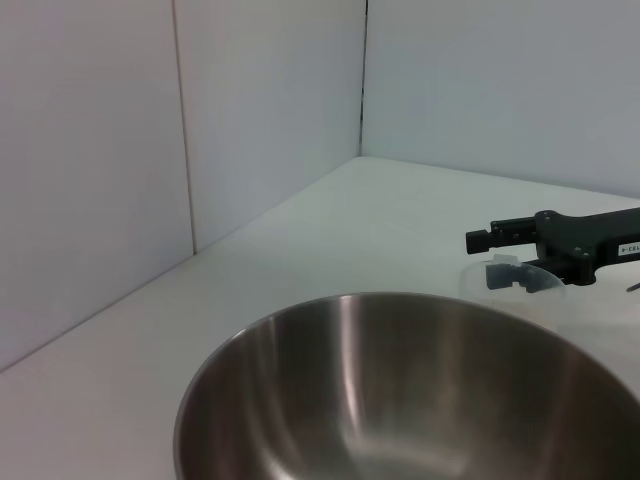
1. Along the viewing direction, how far away is point <144, 52> (cm)?
48.9 centimeters.
2. Along the viewing direction, how far away is point <568, 211> (cm)?
73.5 centimeters.
3. Along the viewing direction, how far away is point <364, 216> (cm)?
71.8 centimeters.
4. Along the viewing direction, how far away is point <394, 336> (cm)?
39.5 centimeters.
5. Along the viewing direction, how far away is point <351, 362> (cm)?
39.2 centimeters.
6. Along the viewing direction, how far away is point <167, 39> (cm)?
50.8 centimeters.
7. depth from camera for point <356, 132>
Report lengths in cm.
91.0 centimeters.
8. What's the as-the-crow-flies distance from point <394, 336> to point <144, 52> (cm)?
29.8 centimeters.
